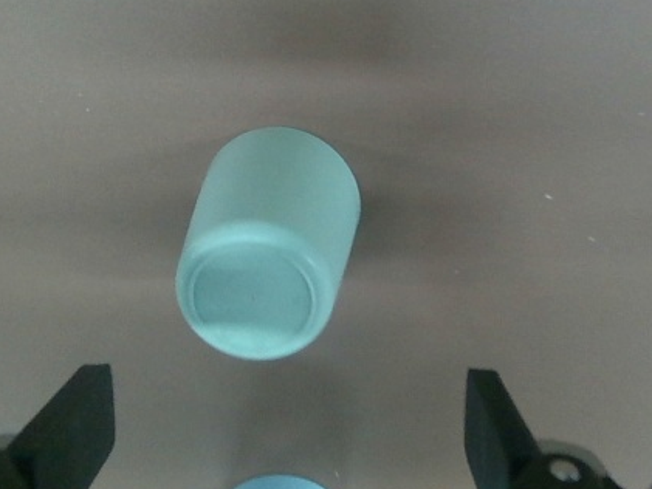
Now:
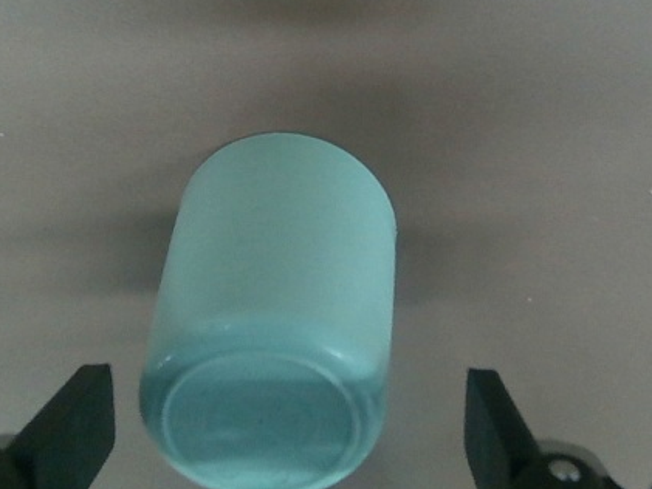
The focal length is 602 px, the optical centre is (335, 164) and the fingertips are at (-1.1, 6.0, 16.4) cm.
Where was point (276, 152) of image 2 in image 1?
[279, 140]
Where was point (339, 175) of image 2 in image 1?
[322, 160]
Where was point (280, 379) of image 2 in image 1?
[268, 269]
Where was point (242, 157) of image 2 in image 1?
[255, 141]
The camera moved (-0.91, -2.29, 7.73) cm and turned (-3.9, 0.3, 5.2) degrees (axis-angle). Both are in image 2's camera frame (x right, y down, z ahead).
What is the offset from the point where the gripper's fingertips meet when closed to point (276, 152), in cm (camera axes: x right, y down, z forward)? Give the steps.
In image 1: (279, 140)
Lens distortion: small
Without the rotation = (279, 140) rotated by (3.9, -0.3, -5.2) degrees = (272, 104)
Shift in y = 104 − 152 = -48 px
Pixels from centre = 104 − 164 = -60 px
Depth = (focal length × move down − pixels from centre × move ahead) / shift = (602 × (-2.29) − (-60) × 7.73) / (-48) = (-1378.58 − (-463.8)) / (-48) = -914.78 / (-48) = 19.1 cm
Right of the camera = (x − centre x) × depth / focal length = (276 − 335) × 19.1 / 602 = -1.9 cm
Down from the camera = (y − centre y) × depth / focal length = (152 − 164) × 19.1 / 602 = -0.4 cm
From the fingertips = (right, down, depth) − fingertips = (-1.9, -0.4, 19.1) − (-1.1, 6.0, 16.4) = (-0.8, -6.4, 2.7) cm
Between the fingers? no
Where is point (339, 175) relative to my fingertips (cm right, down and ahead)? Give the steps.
In image 1: (322, 160)
Lens distortion: small
Without the rotation = (322, 160) rotated by (3.9, -0.3, -5.2) degrees = (317, 120)
Shift in y = 120 − 175 = -55 px
Pixels from centre = 120 − 164 = -44 px
Depth = (focal length × move down − pixels from centre × move ahead) / shift = (602 × (-2.29) − (-44) × 7.73) / (-55) = (-1378.58 − (-340.12)) / (-55) = -1038.46 / (-55) = 18.9 cm
Right of the camera = (x − centre x) × depth / focal length = (339 − 335) × 18.9 / 602 = 0.1 cm
Down from the camera = (y − centre y) × depth / focal length = (175 − 164) × 18.9 / 602 = 0.3 cm
From the fingertips = (right, down, depth) − fingertips = (0.1, 0.3, 18.9) − (-1.1, 6.0, 16.4) = (1.2, -5.7, 2.5) cm
Between the fingers? no
